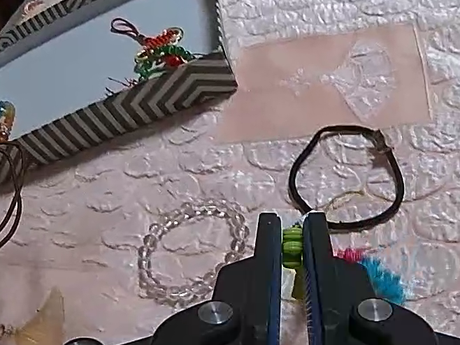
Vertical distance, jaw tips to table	79mm
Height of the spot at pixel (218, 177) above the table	0mm
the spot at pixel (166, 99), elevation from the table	16mm
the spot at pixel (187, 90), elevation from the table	16mm
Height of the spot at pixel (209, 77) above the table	20mm
